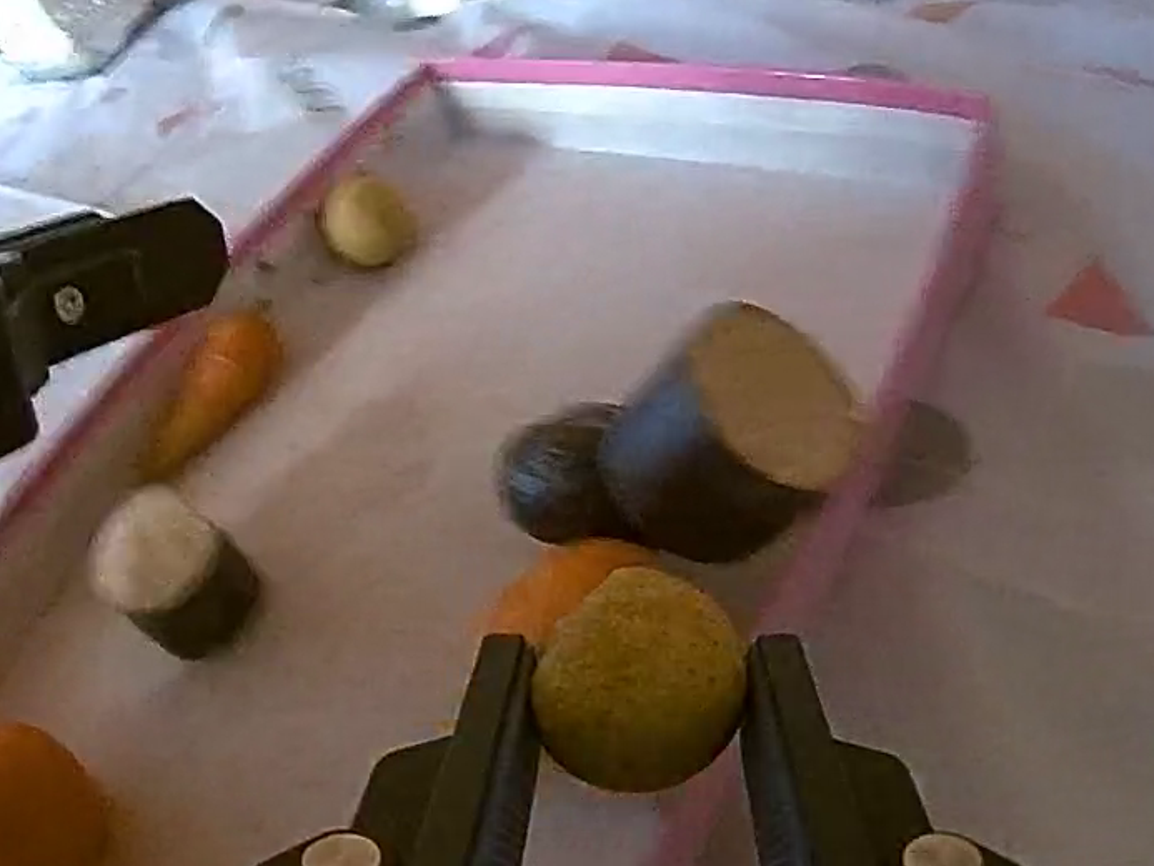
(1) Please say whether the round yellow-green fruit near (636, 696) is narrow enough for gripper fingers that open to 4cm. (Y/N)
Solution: Y
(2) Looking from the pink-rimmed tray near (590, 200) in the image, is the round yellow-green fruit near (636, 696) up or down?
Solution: Down
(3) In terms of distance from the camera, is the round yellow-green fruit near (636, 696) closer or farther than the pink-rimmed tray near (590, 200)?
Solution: Closer
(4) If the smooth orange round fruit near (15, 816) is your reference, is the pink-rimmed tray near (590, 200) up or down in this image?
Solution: Up
